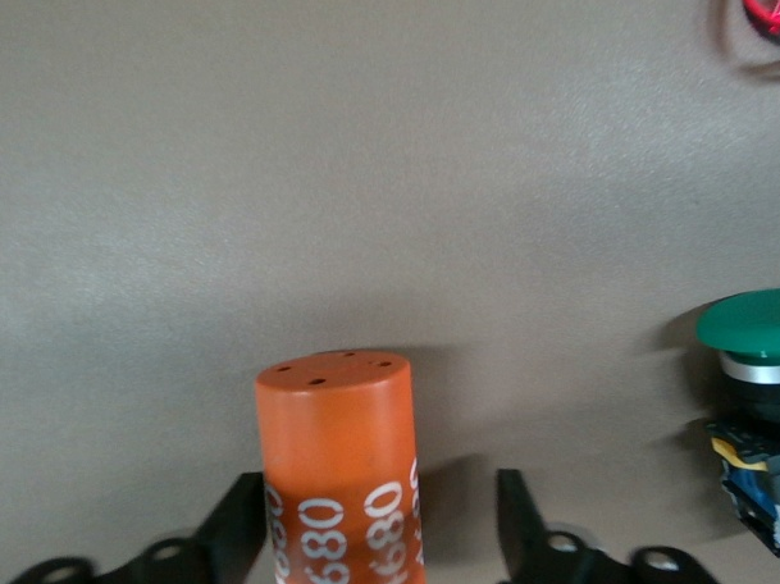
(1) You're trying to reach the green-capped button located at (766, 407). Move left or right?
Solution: Right.
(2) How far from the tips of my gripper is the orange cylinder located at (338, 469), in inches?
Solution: Distance is 1.7 in.
